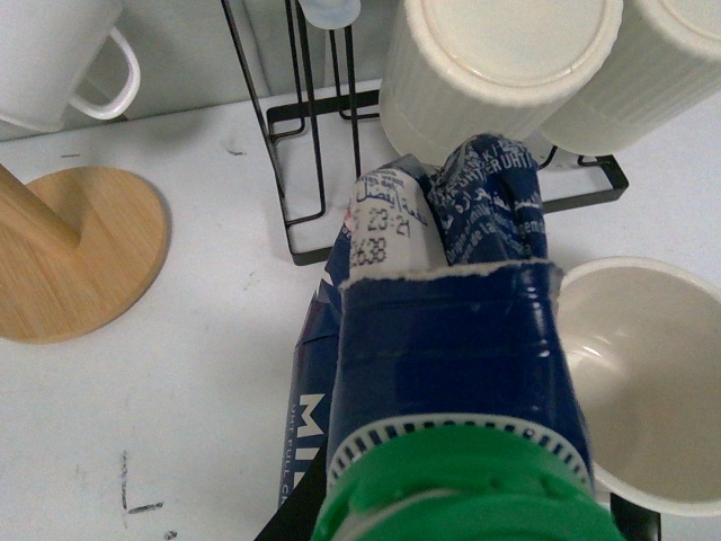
**Question:** Is point (73, 306) out past 20 centimetres from the camera? Answer yes or no.
**Answer:** Yes

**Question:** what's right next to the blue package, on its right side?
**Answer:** an open off-white cup is right next to it on the right.

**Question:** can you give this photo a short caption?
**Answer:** a blue carton with a green cap sits among pale cups on a white surface.

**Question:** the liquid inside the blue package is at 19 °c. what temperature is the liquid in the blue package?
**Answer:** the liquid is at 19 °c.

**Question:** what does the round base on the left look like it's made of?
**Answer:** it looks like it's made of light brown wood.

**Question:** What's the distance to the green cap seen at (452, 496) from the camera position? Roughly is fine.
**Answer:** 5 centimetres

